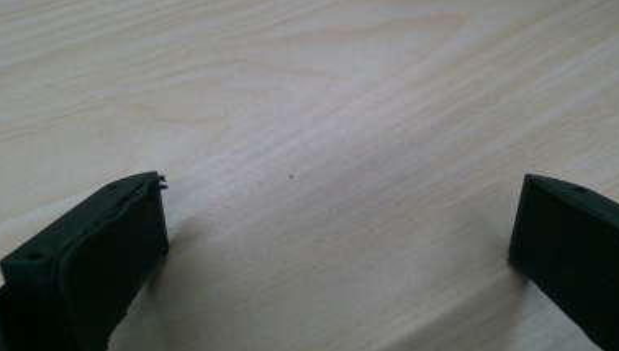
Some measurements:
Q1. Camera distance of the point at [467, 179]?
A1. ~4.2in

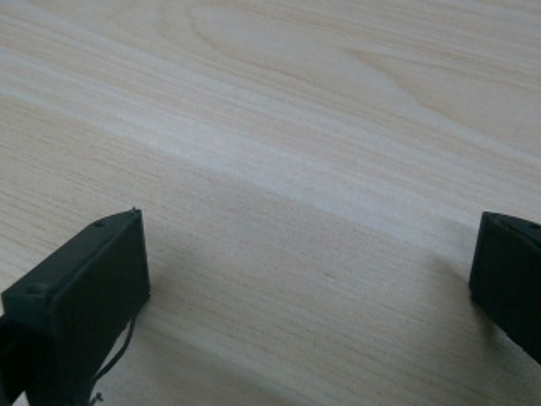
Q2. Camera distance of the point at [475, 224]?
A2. ~4.3in

